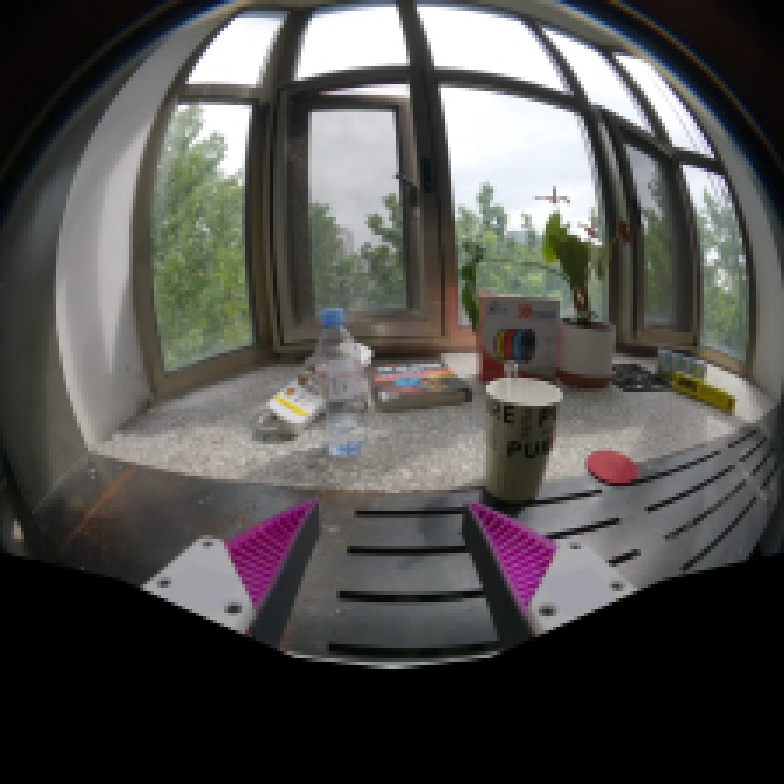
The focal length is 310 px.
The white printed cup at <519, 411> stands 12.9cm high.
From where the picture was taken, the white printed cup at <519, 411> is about 28.9cm away.
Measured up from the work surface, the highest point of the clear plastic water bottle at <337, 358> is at 20.1cm.
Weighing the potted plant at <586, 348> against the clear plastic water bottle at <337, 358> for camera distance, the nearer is the clear plastic water bottle.
